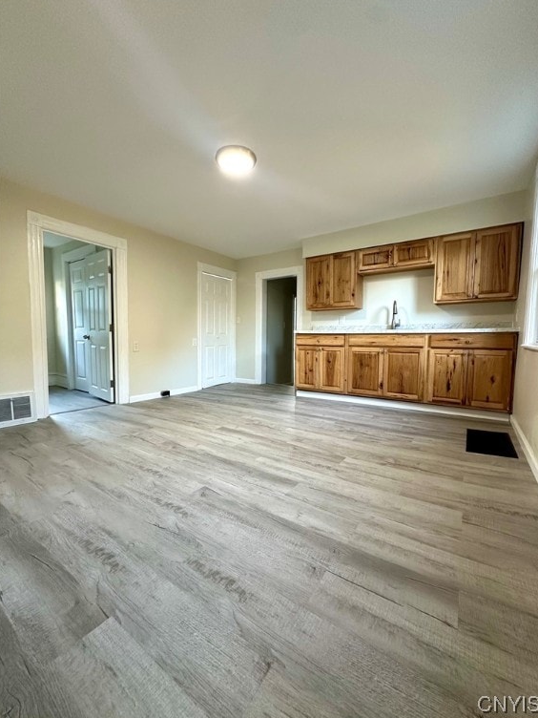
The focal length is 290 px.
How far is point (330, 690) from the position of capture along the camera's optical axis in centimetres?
72

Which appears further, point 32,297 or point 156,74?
point 32,297

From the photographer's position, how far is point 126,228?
3865 mm

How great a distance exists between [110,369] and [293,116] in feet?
11.7

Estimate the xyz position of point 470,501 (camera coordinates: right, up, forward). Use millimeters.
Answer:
(1115, -789, 1575)

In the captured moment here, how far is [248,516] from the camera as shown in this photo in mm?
1449

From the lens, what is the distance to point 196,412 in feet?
11.3

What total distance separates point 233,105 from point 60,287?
184 inches

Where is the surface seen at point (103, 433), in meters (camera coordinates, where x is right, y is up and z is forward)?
(-1.55, -0.70, 2.67)

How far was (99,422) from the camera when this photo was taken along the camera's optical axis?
3.04m

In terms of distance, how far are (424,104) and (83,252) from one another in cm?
463

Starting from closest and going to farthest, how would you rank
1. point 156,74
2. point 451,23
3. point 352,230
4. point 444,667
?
1. point 444,667
2. point 451,23
3. point 156,74
4. point 352,230

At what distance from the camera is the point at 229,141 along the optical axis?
7.44ft

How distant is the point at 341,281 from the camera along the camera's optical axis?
425cm

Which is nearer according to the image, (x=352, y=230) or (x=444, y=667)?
(x=444, y=667)

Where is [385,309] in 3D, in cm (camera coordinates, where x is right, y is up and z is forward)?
(171, 72, 417)

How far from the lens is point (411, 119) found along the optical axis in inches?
80.2

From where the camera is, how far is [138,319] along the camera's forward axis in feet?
13.3

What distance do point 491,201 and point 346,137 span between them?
83.9 inches

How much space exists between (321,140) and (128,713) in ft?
10.2

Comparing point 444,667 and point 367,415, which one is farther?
point 367,415

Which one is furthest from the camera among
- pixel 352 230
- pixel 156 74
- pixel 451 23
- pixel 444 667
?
pixel 352 230

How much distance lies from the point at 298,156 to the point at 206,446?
2.59m
